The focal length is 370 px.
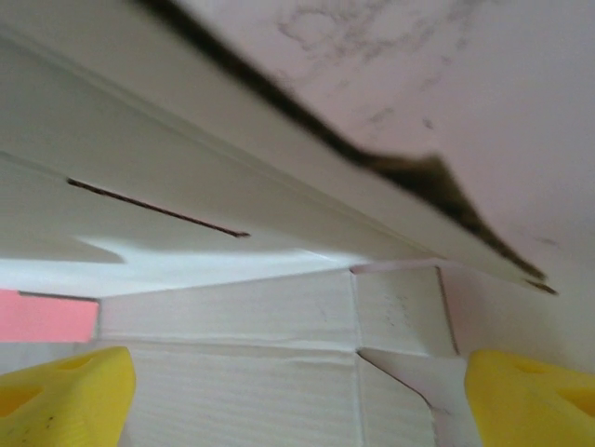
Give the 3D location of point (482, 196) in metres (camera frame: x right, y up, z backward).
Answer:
(0.051, 0.008, -0.099)

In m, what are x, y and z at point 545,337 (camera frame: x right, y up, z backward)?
(0.060, -0.027, -0.088)

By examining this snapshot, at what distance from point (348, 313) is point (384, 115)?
0.066 meters

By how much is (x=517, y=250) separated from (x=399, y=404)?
0.056 metres

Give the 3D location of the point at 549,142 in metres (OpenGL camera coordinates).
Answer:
(0.063, 0.021, -0.091)

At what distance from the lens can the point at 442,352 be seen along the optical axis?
10.2 centimetres

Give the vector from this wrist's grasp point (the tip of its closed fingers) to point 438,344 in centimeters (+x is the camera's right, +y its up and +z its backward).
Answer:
(3.9, 0.3, -1.0)

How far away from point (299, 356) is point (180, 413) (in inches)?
3.23

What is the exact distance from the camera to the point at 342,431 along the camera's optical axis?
119 mm

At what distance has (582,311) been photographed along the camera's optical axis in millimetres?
84

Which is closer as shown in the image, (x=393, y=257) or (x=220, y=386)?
(x=393, y=257)

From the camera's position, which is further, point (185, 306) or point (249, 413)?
point (185, 306)

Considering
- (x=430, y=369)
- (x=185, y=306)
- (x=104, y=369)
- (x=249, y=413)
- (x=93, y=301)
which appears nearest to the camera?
(x=104, y=369)

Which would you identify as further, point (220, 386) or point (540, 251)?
point (220, 386)

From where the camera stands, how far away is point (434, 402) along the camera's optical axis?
0.102m

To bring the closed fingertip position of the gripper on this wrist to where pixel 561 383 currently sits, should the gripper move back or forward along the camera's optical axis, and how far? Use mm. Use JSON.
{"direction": "back", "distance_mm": 22}

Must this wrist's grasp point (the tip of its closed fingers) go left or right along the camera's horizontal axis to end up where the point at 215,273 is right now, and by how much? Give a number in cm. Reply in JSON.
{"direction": "left", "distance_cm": 3.3}

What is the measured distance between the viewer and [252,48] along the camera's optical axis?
0.165 m

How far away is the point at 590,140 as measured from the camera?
8.6 cm

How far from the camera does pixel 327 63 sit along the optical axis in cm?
13.8

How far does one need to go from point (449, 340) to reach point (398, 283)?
2.1cm

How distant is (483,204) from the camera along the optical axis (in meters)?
0.099

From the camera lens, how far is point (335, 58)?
0.136 metres

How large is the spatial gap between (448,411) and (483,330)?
0.081 feet

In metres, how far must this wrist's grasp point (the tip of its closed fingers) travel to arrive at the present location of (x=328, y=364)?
0.035

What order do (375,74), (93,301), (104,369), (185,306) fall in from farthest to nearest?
(93,301)
(185,306)
(375,74)
(104,369)
